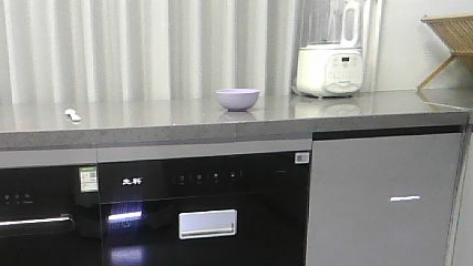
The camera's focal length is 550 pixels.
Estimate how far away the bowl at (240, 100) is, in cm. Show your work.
Physical size ≈ 11.2 cm
Edge pixels: (217, 100), (256, 100)
Apparent size = 256 − 217 = 39 px
Distance = focal length × physical size / apparent size = 550 × 11.2 / 39 = 157.9 cm
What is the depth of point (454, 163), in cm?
159.1
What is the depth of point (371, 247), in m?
1.63
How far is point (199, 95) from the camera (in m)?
2.01
